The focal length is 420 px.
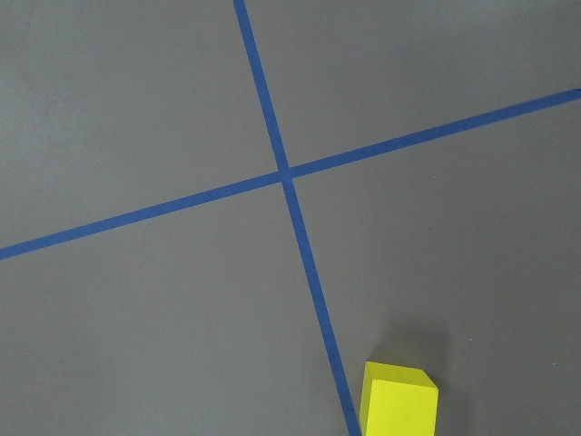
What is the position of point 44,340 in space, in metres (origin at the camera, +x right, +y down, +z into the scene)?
(-0.229, 0.112, 0.392)

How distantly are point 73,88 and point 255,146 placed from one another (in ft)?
0.607

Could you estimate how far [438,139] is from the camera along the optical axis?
376 millimetres

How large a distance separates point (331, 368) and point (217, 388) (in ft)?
0.342

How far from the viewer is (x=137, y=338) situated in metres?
0.386

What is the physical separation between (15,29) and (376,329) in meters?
0.447

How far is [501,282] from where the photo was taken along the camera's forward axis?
0.365 metres

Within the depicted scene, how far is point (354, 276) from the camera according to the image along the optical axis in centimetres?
37.5

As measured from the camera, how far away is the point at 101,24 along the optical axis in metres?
0.404

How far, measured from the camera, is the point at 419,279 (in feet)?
1.216

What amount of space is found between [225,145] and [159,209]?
8.5cm

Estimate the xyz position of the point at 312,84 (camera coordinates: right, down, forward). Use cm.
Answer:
(2.0, -12.4, 38.6)

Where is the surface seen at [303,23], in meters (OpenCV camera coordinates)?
(0.012, -0.182, 0.390)

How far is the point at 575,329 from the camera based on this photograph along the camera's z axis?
35.9 centimetres

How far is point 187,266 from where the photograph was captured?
0.386 m

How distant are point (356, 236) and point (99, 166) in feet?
0.814

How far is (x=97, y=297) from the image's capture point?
390 mm

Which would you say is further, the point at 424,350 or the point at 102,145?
the point at 102,145

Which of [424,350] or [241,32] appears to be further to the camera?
[241,32]

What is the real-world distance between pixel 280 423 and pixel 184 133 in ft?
0.908
